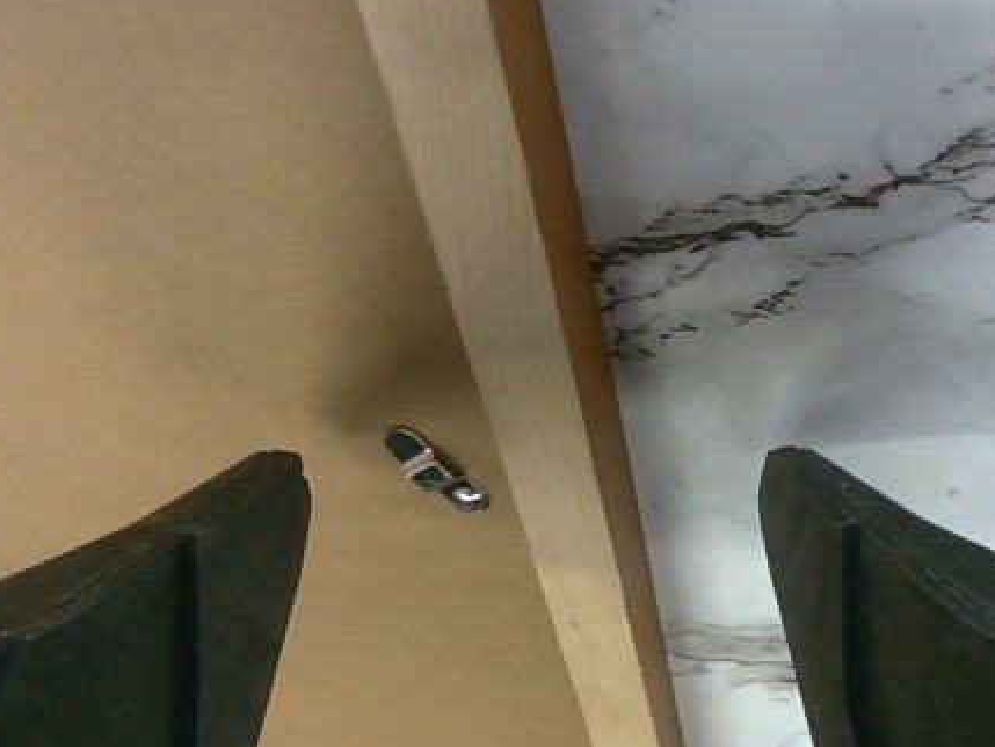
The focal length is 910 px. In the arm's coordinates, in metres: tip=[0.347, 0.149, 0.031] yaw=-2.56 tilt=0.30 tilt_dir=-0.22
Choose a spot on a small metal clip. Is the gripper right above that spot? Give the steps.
Small metal clip: pixel (407, 444)
Spot straight below the gripper: (532, 471)
Gap right in the image ~ -0.025 m
Gap up in the image ~ -0.006 m, after correcting for the viewing angle (in raw pixels, the point is above the landing spot)
Image right, in the arm's axes = (cos(yaw), sin(yaw)) = (cos(-2.56), sin(-2.56)) = (-0.836, -0.549)
Image up, in the arm's axes = (-sin(yaw), cos(yaw)) = (0.549, -0.836)
Move = gap right * image right + gap up * image up = -0.025 * (-0.836, -0.549) + (-0.006) * (0.549, -0.836) = (0.018, 0.019) m
New position = tip + move = (0.347, 0.149) + (0.018, 0.019) = (0.365, 0.168) m
Length of the move = sqrt(0.018**2 + 0.019**2) = 0.026 m
Lined up (within 0.02 m)? 0.026 >= 0.02, so no
